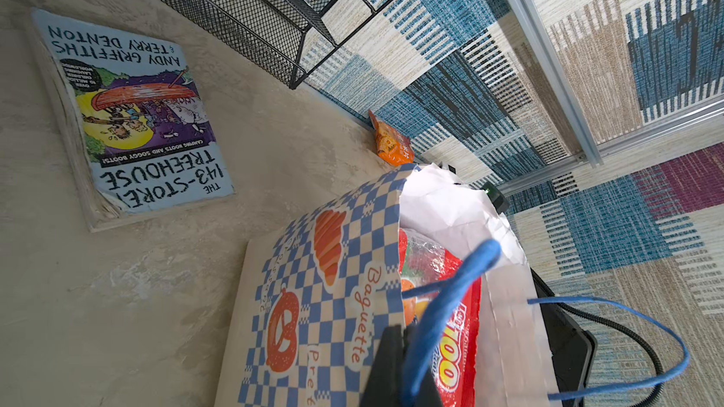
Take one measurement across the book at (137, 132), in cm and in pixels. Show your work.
Actual size ≈ 20.0 cm
Opposite edges: (106, 27), (162, 213)
Size in the image = √((162 - 106)² + (213 - 27)²) = 194 px
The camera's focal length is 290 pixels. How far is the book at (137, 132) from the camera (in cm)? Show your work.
Depth = focal length · actual size / size in the image = 290 · 20.0 / 194 = 29.9 cm
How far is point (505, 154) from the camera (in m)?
0.880
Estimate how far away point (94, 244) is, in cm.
26.9
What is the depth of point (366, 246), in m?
0.203
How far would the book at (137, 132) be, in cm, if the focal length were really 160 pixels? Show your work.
Depth = focal length · actual size / size in the image = 160 · 20.0 / 194 = 16.5 cm
